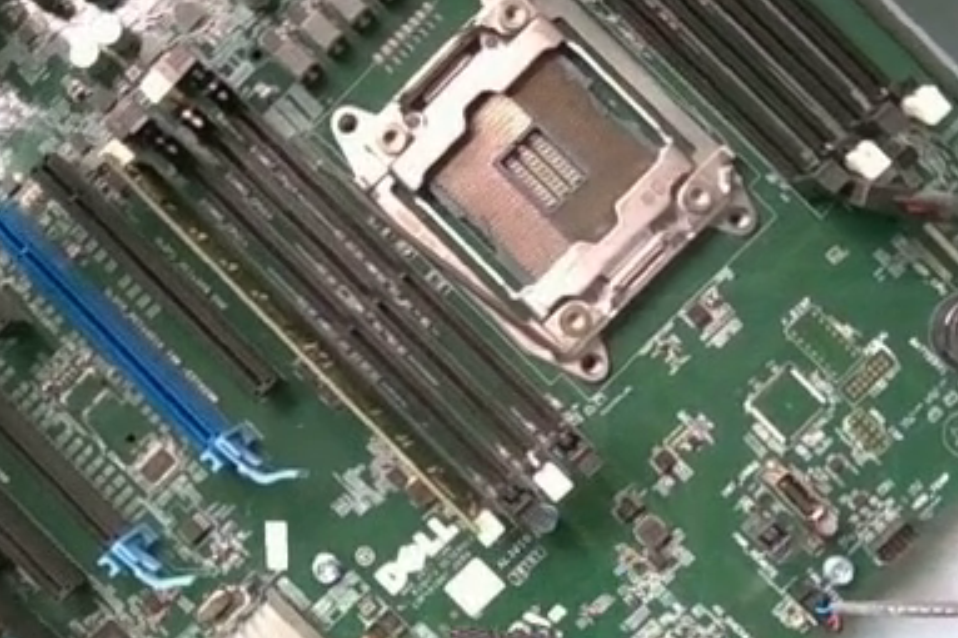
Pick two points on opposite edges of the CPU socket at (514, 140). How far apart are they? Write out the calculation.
True size ≈ 8.3 cm
Endpoints: (434, 61), (653, 277)
Size in pixels = √((653 − 434)² + (277 − 61)²) = 308 px
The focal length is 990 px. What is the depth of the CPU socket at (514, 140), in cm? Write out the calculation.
Distance from the camera = focal length × true size ÷ size in pixels = 990 × 8.3 ÷ 308 = 26.7 cm
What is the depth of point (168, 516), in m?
0.280
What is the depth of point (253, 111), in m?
0.273
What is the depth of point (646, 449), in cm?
27.1
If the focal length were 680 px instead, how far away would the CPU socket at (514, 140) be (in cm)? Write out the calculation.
Distance from the camera = focal length × true size ÷ size in pixels = 680 × 8.3 ÷ 308 = 18.3 cm
